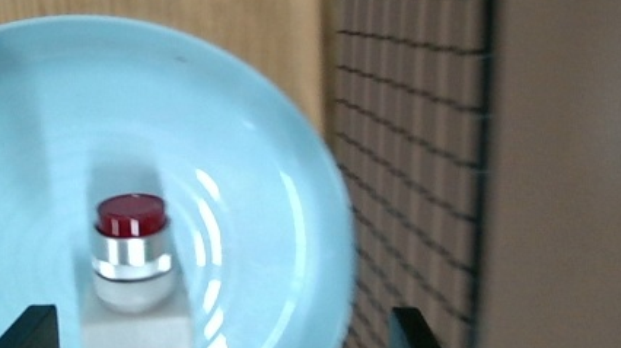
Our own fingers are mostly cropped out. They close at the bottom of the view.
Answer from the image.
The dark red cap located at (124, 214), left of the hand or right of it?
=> Left
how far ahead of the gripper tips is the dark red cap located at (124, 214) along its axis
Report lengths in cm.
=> 2.3 centimetres
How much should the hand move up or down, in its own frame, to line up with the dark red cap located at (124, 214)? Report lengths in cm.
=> Up 3.1 centimetres
